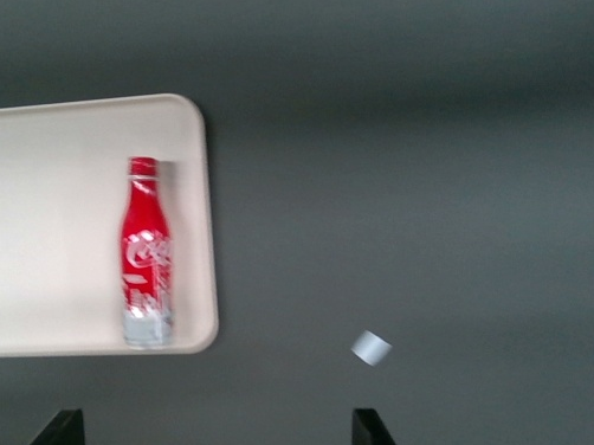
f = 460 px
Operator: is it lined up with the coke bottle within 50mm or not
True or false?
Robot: false
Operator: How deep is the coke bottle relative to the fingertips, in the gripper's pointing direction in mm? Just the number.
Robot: 310
